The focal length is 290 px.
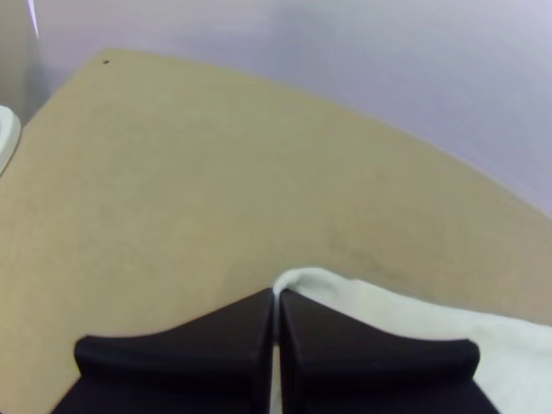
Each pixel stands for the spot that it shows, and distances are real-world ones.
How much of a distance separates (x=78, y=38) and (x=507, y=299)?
2.280 ft

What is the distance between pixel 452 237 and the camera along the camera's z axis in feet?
0.659

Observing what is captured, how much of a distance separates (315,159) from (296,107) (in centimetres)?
5.8

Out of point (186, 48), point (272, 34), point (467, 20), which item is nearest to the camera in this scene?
point (467, 20)

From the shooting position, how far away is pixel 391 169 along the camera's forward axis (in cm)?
22.3

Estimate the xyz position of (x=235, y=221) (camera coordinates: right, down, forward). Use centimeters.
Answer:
(-2.4, 0.8, 17.7)

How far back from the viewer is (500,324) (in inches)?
6.38

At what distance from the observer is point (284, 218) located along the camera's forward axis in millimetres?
183

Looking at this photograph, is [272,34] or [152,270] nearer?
[152,270]

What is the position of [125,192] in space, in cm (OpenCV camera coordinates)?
(-9.7, -1.0, 17.3)

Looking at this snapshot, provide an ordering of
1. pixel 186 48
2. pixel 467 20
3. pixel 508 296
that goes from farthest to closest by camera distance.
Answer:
1. pixel 186 48
2. pixel 467 20
3. pixel 508 296

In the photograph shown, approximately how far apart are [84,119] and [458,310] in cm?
32.1

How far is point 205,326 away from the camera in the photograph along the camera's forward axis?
6.0cm

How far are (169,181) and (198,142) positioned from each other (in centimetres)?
3.8

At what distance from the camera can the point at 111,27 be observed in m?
0.349

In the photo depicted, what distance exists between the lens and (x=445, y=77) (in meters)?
0.289

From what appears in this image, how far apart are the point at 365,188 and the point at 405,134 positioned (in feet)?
0.295

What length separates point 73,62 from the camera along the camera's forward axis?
1.391 feet

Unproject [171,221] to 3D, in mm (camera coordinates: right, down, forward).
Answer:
(-63, 9, 169)

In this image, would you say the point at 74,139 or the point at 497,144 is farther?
the point at 497,144

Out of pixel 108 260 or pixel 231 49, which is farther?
pixel 231 49

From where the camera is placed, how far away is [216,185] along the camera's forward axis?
7.36 inches

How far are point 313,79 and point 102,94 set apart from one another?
10.09 inches
